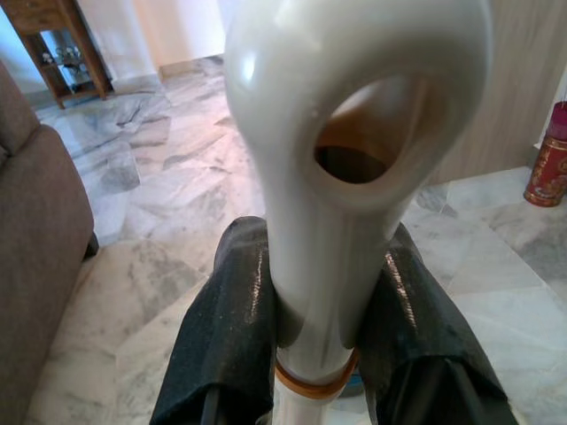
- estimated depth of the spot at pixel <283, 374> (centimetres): 9
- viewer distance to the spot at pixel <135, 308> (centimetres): 101
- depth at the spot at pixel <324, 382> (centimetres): 9
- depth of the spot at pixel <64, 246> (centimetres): 96
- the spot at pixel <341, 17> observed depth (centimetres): 5
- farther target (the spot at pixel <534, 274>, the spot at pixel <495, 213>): spot at pixel <495, 213>
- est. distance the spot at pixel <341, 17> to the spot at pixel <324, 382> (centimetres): 8
